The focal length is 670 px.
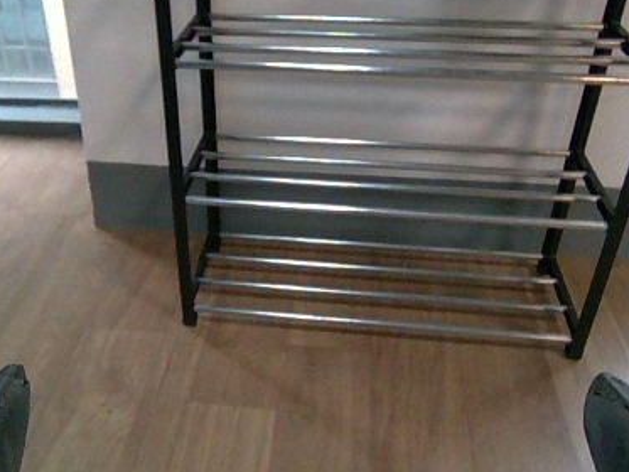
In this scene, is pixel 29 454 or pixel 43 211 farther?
pixel 43 211

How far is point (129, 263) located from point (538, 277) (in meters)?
0.603

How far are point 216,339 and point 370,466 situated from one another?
261 mm

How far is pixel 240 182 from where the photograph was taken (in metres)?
1.001

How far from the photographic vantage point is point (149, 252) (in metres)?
1.022

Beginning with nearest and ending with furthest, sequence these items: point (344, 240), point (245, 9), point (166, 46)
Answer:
point (166, 46)
point (245, 9)
point (344, 240)

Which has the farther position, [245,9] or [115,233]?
[115,233]

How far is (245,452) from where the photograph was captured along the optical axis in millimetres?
717

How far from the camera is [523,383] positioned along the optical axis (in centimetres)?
82.2

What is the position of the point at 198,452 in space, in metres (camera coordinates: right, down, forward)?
(-0.126, 0.233, 0.712)

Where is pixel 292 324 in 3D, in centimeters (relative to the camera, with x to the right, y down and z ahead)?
(-3.0, 11.7, 89.1)

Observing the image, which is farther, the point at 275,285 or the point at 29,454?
the point at 275,285

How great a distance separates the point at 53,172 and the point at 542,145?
33.61 inches

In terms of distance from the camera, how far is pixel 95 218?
1.078 m

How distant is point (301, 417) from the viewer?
29.95 inches

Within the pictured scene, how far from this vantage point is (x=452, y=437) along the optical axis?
29.45 inches

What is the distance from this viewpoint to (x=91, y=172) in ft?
3.378

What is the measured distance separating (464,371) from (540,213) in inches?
11.95

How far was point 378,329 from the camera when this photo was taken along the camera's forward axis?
88.6 centimetres

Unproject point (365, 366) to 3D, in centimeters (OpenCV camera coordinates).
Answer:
(6.1, 16.1, 83.4)

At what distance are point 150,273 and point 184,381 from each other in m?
0.232

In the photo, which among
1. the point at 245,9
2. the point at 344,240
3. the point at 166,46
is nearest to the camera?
the point at 166,46

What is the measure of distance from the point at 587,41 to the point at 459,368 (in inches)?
16.06
